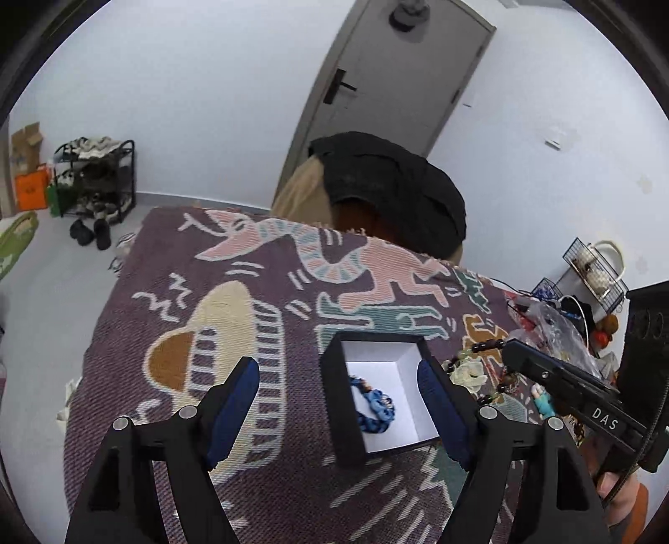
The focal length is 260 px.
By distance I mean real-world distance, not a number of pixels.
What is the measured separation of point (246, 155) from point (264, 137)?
0.524 feet

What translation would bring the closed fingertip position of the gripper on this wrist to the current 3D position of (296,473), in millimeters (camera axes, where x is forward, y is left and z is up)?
(50, 34, -122)

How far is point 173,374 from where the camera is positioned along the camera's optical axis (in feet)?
0.64

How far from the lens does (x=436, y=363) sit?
104 millimetres

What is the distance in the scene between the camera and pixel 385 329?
1.129 feet

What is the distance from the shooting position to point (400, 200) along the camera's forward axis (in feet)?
2.05

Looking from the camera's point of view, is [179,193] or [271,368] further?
[179,193]

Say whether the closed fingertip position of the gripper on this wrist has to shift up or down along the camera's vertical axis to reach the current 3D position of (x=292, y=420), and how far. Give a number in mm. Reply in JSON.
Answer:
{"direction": "down", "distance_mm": 85}

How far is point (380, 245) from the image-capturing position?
0.44 metres

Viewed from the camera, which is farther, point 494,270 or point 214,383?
point 494,270

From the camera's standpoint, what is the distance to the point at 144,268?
251 mm

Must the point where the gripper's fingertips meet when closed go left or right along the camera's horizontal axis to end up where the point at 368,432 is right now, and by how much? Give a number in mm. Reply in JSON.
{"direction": "right", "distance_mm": 32}

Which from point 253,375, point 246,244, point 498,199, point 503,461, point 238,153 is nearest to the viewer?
point 503,461

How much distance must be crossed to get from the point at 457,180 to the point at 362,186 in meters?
1.08

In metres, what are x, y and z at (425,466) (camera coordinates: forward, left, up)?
(0.219, -0.095, -0.190)

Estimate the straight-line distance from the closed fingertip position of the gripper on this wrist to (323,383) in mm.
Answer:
139

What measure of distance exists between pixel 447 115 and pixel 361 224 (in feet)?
4.60

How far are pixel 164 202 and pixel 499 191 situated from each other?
6.670ft

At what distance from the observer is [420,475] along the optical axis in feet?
0.69

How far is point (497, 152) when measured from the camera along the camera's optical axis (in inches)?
39.79

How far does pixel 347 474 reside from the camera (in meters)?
0.19

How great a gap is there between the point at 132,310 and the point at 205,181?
5.050 feet

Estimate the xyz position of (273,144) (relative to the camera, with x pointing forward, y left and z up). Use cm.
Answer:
(134.6, 38.4, 88.6)

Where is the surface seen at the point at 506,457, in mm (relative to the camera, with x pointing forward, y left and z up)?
(50, -49, -48)

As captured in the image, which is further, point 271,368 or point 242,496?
point 271,368

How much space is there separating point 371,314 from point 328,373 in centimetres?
13.5

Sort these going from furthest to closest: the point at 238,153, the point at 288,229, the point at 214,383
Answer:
the point at 238,153 > the point at 288,229 > the point at 214,383
